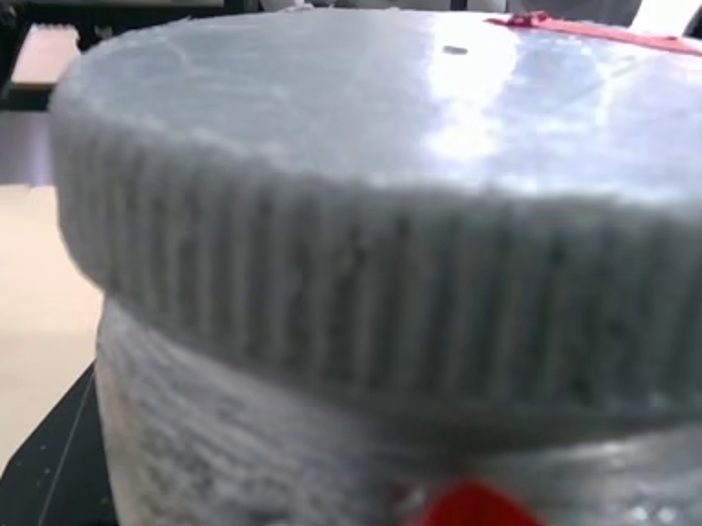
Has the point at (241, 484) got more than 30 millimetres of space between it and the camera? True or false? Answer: true
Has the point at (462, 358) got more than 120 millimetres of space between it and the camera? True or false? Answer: false
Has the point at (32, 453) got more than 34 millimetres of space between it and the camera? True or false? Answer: true
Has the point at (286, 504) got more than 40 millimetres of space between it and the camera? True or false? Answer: true
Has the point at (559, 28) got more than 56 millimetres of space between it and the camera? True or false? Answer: true
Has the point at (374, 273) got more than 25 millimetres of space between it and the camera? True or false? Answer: true
